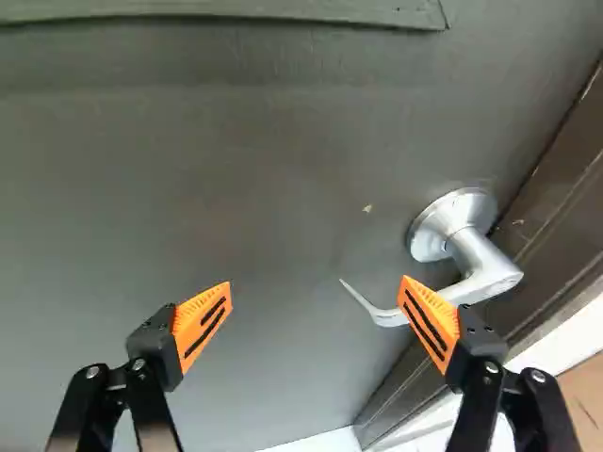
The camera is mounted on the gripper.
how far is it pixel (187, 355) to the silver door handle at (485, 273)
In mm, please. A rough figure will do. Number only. 209
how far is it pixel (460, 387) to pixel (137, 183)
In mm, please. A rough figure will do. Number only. 210
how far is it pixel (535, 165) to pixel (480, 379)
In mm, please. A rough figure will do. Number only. 198
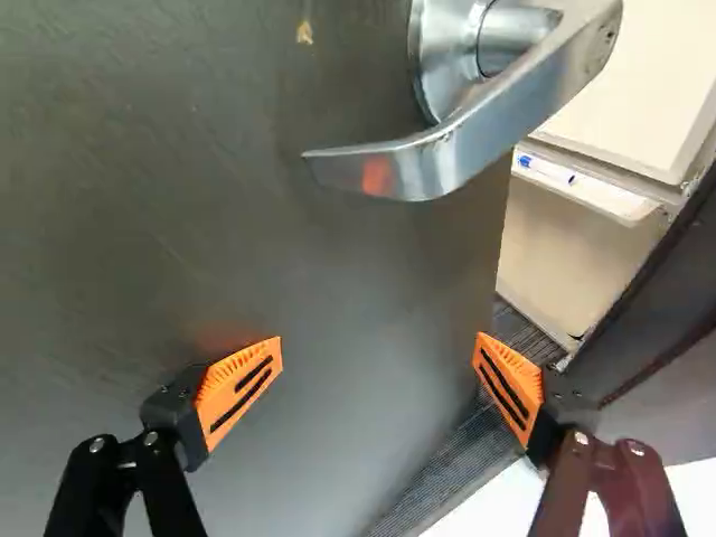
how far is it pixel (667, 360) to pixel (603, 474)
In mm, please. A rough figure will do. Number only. 197
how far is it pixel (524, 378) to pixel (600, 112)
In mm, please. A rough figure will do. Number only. 539
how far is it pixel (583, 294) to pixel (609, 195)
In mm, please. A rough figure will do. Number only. 447
